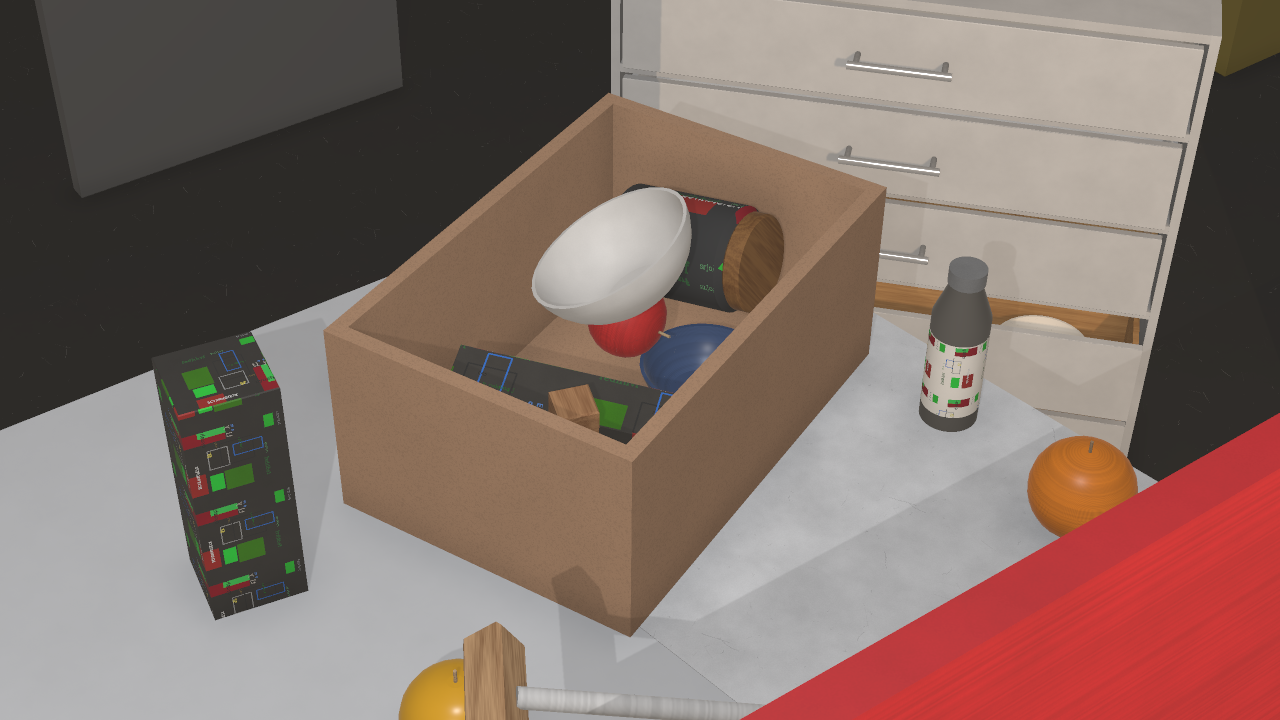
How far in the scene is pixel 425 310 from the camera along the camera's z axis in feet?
4.903

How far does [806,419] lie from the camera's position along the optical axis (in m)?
1.579

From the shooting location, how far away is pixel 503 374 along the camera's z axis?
1463 millimetres

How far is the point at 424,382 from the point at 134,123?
2.114 meters

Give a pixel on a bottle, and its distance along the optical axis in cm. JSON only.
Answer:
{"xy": [957, 348], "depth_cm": 152.9}

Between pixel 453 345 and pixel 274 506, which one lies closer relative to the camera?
pixel 274 506

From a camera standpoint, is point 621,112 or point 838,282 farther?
point 621,112

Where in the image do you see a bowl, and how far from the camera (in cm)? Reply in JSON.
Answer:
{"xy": [616, 258], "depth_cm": 157.9}

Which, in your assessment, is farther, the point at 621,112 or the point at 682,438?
the point at 621,112

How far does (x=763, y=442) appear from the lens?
4.952ft

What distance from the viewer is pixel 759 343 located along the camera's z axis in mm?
1428

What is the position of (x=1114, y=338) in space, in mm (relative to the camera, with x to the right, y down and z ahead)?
(680, -31, 2821)

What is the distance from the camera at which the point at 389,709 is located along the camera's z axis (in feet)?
4.450

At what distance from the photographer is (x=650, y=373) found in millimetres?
1603

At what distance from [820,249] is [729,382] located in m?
0.149

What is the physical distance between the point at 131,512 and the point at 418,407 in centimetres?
26.9

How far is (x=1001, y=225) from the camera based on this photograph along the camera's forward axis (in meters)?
2.603

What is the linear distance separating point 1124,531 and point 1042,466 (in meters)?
0.805

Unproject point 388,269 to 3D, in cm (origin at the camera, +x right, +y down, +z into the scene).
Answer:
(-40.9, -14.7, 320.1)
